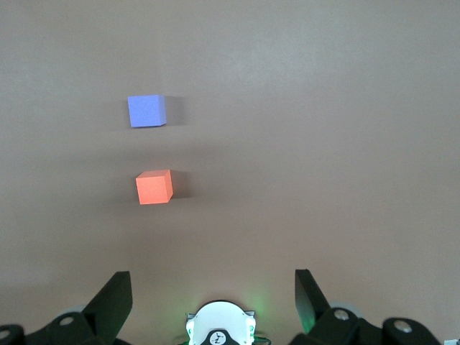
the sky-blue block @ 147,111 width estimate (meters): 0.071
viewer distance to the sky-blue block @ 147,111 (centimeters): 54.9
